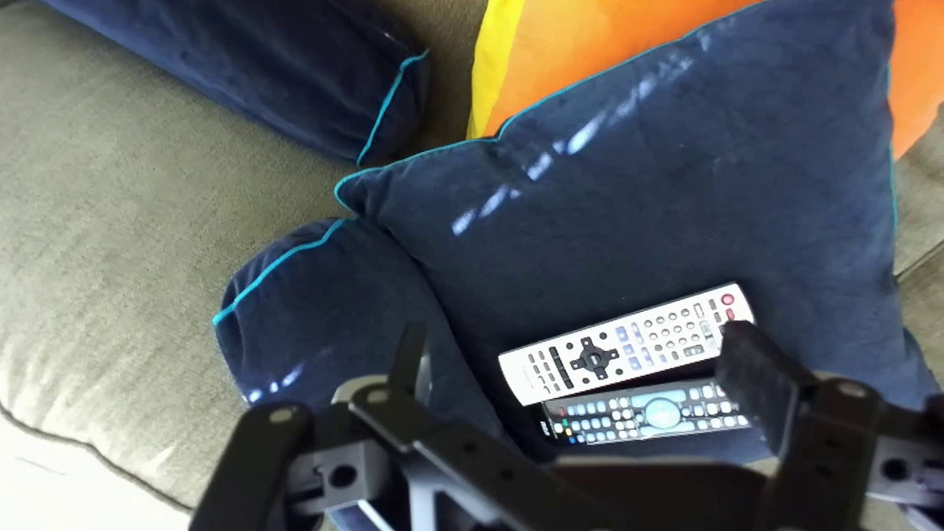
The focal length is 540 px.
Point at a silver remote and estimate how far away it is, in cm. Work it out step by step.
Pixel: (660, 338)
Edges: (509, 385), (751, 311)
Apparent span = √((751 - 509)² + (385 - 311)²) = 253 px
Real span ≈ 18.7 cm
Distance = focal length · real span / apparent span = 540 · 18.7 / 253 = 39.9 cm
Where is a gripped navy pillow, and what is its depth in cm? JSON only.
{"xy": [313, 65], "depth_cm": 54.5}
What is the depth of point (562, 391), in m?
0.43
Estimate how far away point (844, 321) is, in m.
0.39
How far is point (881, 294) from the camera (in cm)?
40.1
